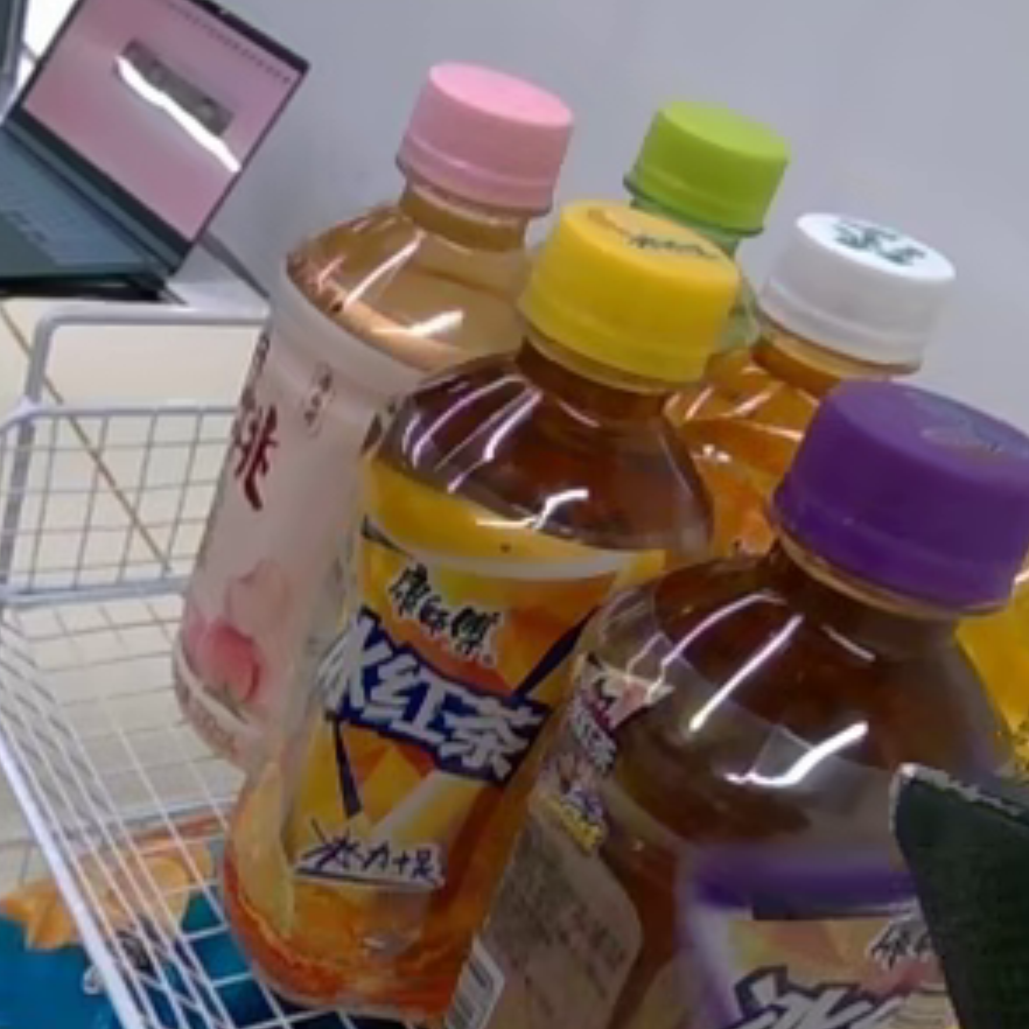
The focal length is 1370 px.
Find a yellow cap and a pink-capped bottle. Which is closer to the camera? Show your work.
Yellow cap: at (628, 288), depth: about 19.8 cm
Pink-capped bottle: at (404, 292), depth: about 26.1 cm
Depths: 19.8 < 26.1
Answer: yellow cap
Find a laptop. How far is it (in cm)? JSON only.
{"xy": [85, 194], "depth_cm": 120.4}
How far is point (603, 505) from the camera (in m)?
0.207
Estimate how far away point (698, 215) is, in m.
0.276
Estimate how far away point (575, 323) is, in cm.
20.4
